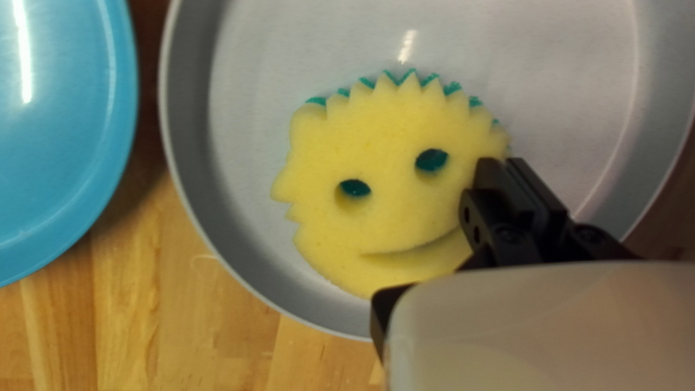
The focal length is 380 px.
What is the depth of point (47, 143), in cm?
17.4
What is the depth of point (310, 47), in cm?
17.3
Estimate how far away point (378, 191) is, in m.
0.158
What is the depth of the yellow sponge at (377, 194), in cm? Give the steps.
Real size ≈ 9.7 cm
Edges: (343, 289), (420, 79)
Size in pixels = √((420 − 343)² + (289 − 79)²) = 224 px
Distance from the camera = focal length × real size ÷ size in pixels = 380 × 9.7 ÷ 224 = 16.5 cm
